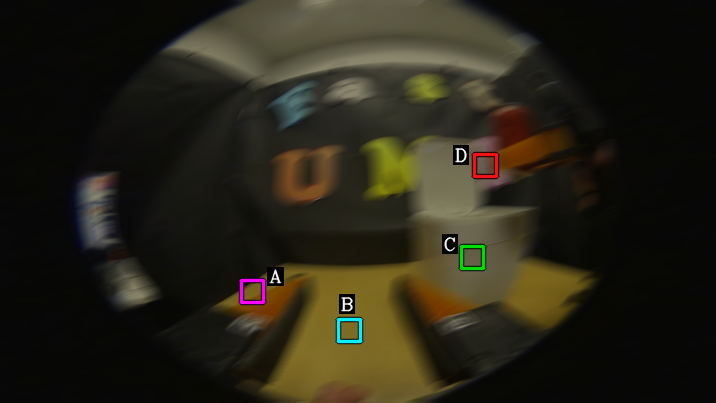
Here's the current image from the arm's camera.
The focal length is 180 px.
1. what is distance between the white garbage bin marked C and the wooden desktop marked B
12.1 inches
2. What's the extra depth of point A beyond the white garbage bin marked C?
9.3 inches
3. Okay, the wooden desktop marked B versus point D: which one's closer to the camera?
the wooden desktop marked B
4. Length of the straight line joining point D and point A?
43.6 inches
